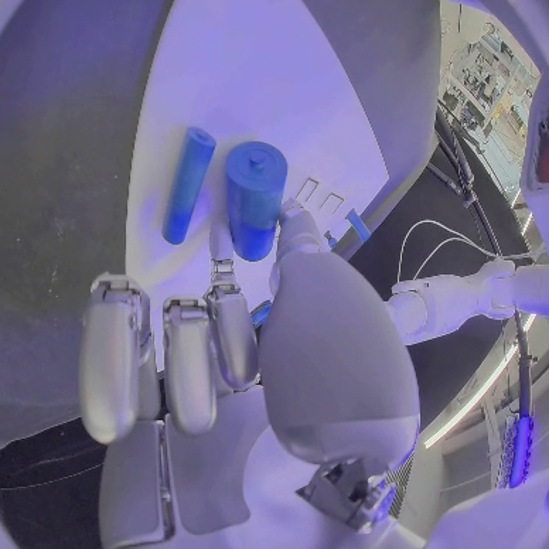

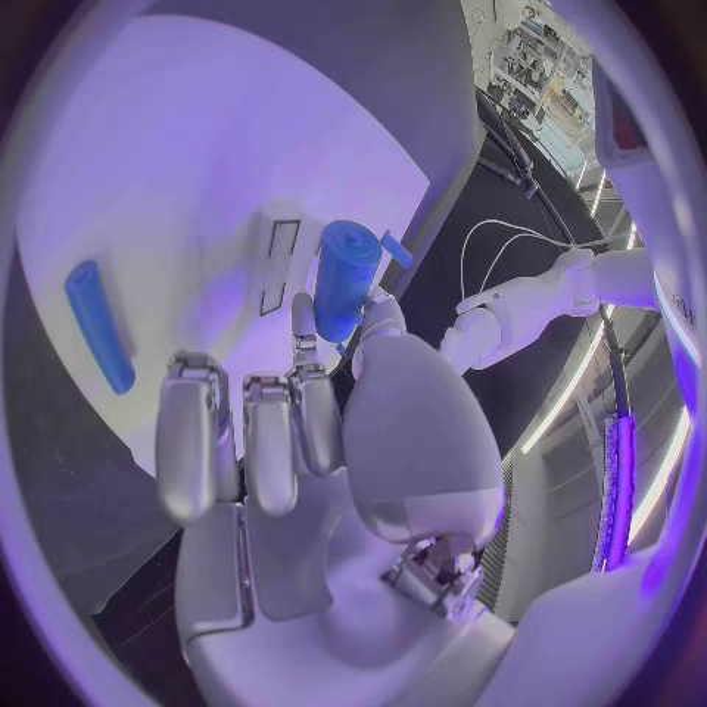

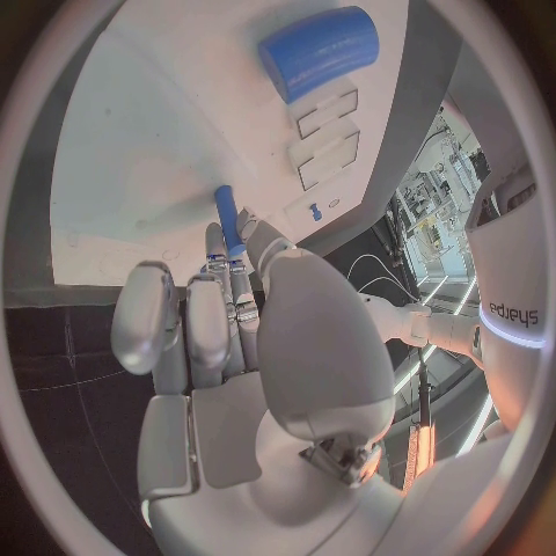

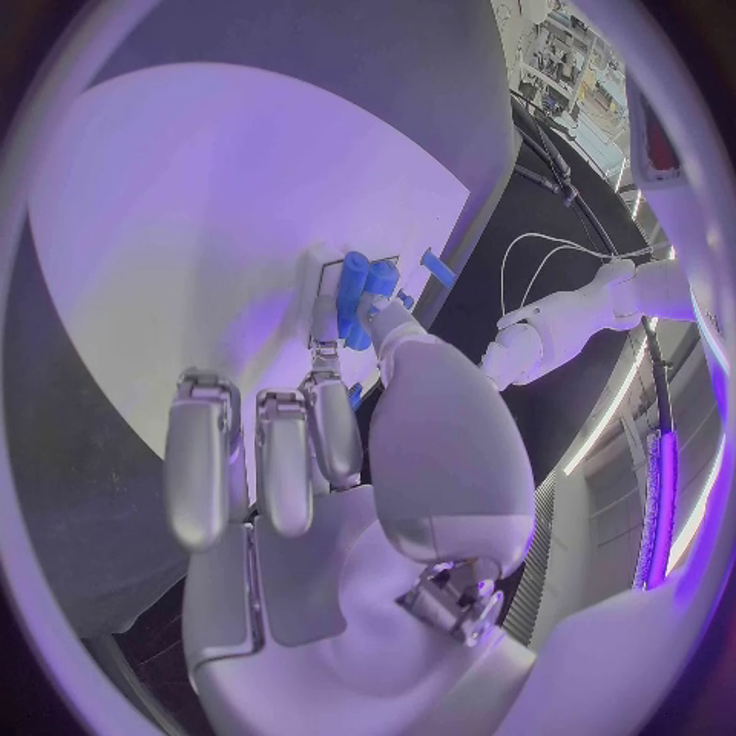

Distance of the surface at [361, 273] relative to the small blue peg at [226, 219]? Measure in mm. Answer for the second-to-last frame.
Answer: 758 mm
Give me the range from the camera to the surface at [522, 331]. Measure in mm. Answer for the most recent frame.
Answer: 300 mm
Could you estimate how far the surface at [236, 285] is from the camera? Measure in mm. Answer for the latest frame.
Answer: 85 mm
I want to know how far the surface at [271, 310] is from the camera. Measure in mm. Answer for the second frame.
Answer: 138 mm
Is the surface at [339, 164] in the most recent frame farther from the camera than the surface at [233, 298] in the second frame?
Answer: No
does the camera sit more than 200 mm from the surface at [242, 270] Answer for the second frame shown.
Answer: No
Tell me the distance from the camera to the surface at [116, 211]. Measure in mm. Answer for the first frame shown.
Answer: 77 mm
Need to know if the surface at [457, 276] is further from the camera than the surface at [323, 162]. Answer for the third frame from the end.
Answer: Yes
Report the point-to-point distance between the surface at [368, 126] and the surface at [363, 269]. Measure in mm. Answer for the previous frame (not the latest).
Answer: 680 mm
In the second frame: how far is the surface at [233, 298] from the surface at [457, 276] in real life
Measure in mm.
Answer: 727 mm
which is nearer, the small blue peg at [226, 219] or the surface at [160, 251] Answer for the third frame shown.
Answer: The small blue peg at [226, 219]
